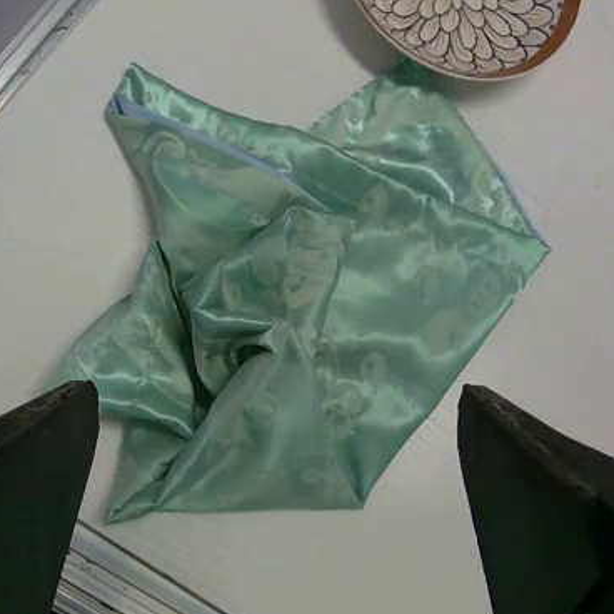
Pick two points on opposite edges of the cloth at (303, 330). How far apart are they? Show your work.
True size ≈ 26.3 cm
Edges: (302, 131), (304, 508)
Apparent size = √((304 - 302)² + (508 - 131)²) = 377 px
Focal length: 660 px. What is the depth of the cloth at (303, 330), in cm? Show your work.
Depth = focal length × true size / apparent size = 660 × 26.3 / 377 = 46.0 cm
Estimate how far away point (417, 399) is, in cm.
47.7
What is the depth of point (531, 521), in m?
0.101
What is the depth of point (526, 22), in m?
0.530
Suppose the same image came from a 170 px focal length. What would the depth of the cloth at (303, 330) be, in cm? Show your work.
Depth = focal length × true size / apparent size = 170 × 26.3 / 377 = 11.9 cm
